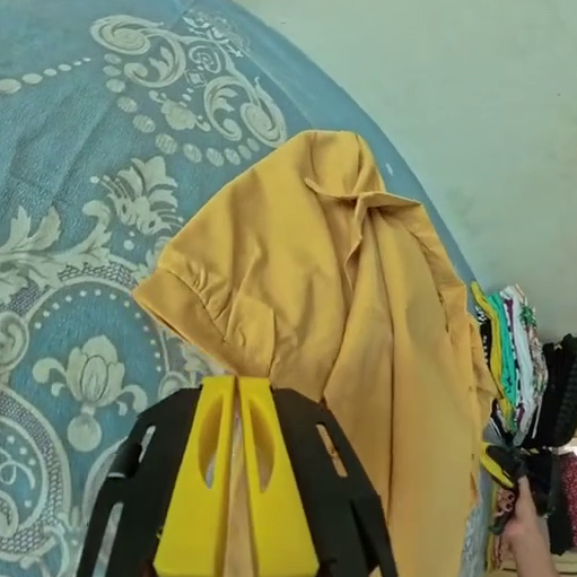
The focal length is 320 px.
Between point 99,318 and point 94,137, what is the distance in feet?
0.46

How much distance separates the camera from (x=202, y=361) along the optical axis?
0.699 feet

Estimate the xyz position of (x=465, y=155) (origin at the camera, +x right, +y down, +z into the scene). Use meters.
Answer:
(0.456, -0.369, 0.755)

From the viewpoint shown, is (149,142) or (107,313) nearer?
(107,313)

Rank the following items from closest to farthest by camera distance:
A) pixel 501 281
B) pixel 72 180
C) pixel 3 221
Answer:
pixel 3 221 → pixel 72 180 → pixel 501 281

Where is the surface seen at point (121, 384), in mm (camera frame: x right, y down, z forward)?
(-95, 50, 157)

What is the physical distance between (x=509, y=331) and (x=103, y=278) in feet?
3.47

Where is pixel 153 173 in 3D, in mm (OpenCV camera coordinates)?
(-96, -92, 224)

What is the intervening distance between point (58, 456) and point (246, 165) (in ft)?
0.93

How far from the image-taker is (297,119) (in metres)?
0.42

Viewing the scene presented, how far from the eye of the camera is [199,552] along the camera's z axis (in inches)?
1.87

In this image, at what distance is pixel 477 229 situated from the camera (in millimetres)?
945

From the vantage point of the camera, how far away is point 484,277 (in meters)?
1.11

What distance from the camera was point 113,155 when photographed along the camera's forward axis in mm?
204

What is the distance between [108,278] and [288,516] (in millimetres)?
171

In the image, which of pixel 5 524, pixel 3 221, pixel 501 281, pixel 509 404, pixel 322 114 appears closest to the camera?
pixel 5 524

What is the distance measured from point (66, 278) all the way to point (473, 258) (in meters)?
1.18

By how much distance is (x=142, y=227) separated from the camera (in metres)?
0.20

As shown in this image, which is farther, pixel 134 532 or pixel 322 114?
pixel 322 114

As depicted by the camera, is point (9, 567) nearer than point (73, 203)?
Yes

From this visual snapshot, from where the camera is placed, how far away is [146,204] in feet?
0.69

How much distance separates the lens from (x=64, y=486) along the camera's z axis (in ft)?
0.36

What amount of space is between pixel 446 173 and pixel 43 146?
0.88 meters
